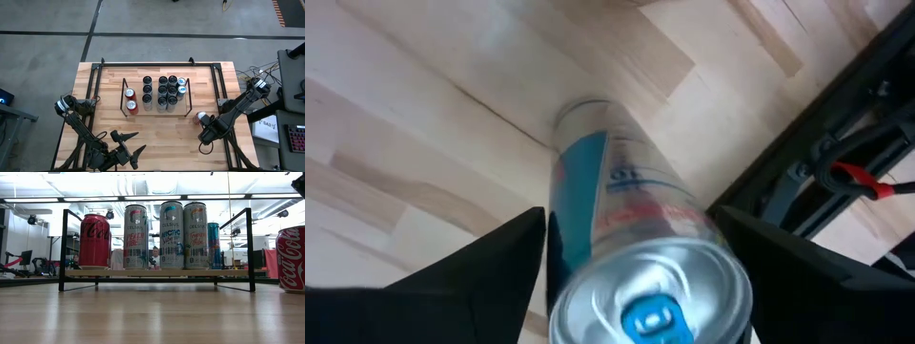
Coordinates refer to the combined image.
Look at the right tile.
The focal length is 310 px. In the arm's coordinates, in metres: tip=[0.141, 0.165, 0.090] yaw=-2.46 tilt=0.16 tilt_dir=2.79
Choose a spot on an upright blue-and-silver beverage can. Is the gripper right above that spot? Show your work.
Upright blue-and-silver beverage can: pixel (629, 238)
Where the gripper would land: (636, 223)
Offset right in the picture ~ -0.009 m
Offset up in the picture ~ 0.023 m (as if seen from straight overhead; perspective puts the point's pixel below the landing spot)
Picture right, in the arm's axes = (cos(yaw), sin(yaw)) = (cos(-2.46), sin(-2.46)) = (-0.777, -0.630)
Picture up, in the arm's axes = (-sin(yaw), cos(yaw)) = (0.630, -0.777)
Move = offset right * picture right + offset up * picture up = -0.009 * (-0.777, -0.630) + 0.023 * (0.630, -0.777) = (0.021, -0.012) m
Goal = tip + move = (0.141, 0.165) + (0.021, -0.012) = (0.162, 0.153) m
Length of the move = sqrt(0.021**2 + (-0.012)**2) = 0.024 m
Lined up (within 0.02 m)? 0.024 >= 0.02, so no
